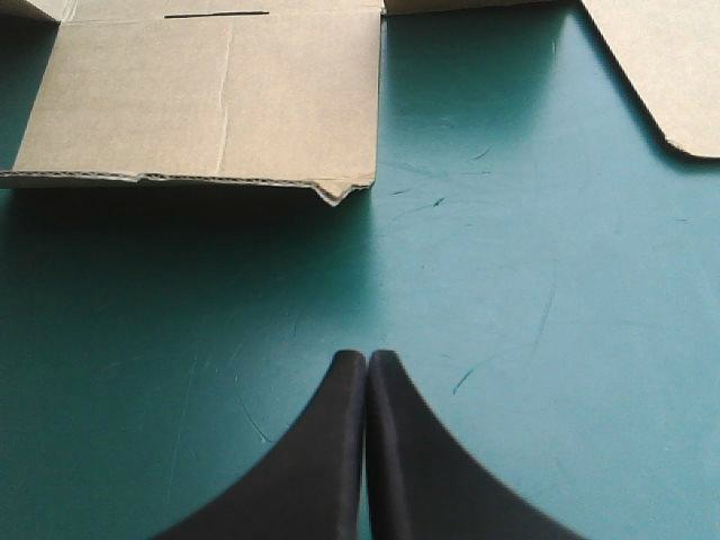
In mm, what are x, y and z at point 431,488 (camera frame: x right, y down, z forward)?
(9, 31, 70)

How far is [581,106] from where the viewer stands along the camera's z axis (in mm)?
266

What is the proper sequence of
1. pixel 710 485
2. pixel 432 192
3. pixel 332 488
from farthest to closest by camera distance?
pixel 432 192 → pixel 710 485 → pixel 332 488

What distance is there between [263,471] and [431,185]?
195mm

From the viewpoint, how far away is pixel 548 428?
0.682ft

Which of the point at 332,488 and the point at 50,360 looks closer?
the point at 332,488

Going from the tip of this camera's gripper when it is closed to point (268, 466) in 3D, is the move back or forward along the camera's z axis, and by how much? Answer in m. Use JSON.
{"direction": "back", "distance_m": 0.047}

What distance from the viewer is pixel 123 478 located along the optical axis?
213 mm

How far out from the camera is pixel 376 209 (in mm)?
251

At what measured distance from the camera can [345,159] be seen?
0.260m

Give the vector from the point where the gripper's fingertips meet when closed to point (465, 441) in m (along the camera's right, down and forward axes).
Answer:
(0.038, 0.041, 0.086)

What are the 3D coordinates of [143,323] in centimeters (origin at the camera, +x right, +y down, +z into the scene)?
(-9.2, 3.4, 23.8)

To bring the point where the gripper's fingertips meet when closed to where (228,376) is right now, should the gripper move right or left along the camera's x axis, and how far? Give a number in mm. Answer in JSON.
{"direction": "left", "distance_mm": 54}

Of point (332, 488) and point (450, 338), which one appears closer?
point (332, 488)

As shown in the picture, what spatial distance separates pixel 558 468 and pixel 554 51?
19.6 cm

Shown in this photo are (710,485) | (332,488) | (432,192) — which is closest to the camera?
(332,488)

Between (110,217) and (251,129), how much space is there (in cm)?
7.7

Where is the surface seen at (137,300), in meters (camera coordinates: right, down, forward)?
(-0.096, 0.025, 0.242)

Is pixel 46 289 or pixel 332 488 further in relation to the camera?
pixel 46 289

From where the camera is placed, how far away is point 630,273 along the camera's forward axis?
23.0 centimetres

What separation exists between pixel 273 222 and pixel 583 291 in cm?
13.6

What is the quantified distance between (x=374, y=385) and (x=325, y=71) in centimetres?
21.6

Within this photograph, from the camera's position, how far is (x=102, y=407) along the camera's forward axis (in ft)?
0.736

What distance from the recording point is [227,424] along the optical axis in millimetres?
218

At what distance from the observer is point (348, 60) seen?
286mm

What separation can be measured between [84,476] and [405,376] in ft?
0.557

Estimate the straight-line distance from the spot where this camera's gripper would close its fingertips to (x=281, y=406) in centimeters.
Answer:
10.7
